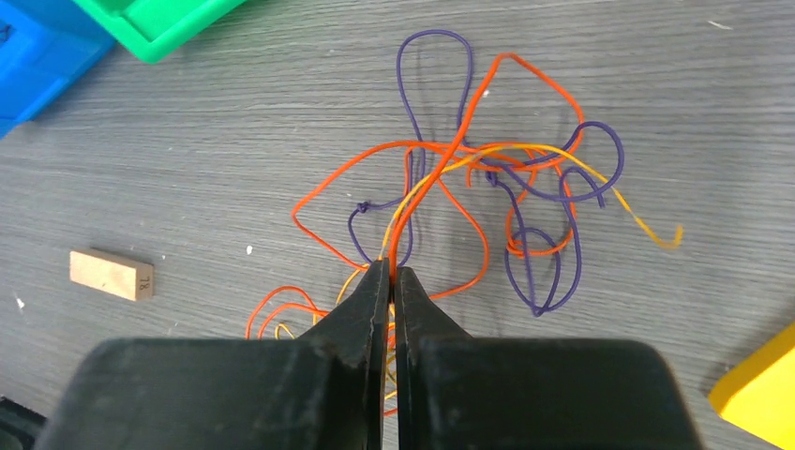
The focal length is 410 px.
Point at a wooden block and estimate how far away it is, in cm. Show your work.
Position in the image: (117, 276)
Edge pixels: (107, 291), (116, 256)
Apparent size = √((116 − 107)² + (291 − 256)²) = 36 px
Actual size ≈ 2.8 cm
Distance from the camera = focal length × actual size / apparent size = 410 × 2.8 / 36 = 31.9 cm
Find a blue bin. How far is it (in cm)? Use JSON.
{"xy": [56, 42], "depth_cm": 25.0}
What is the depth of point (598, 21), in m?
0.179
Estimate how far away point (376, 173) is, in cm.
22.5
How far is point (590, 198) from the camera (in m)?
0.186
